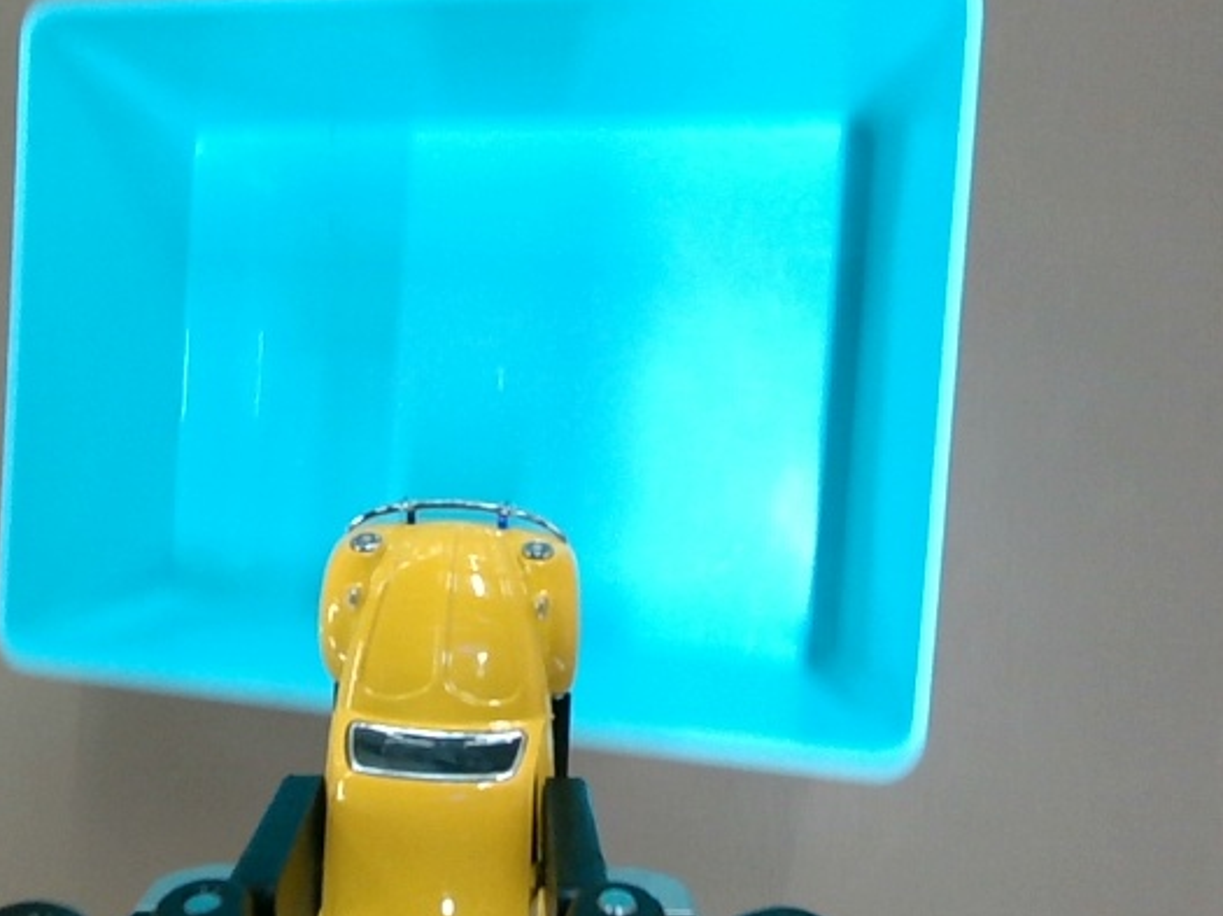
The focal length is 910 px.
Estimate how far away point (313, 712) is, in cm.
40.5
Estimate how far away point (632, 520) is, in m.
0.368
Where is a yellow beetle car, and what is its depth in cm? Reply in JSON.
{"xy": [448, 607], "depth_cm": 15.1}
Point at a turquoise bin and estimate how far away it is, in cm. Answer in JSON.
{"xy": [588, 245], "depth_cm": 36.7}
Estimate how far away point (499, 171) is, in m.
0.373
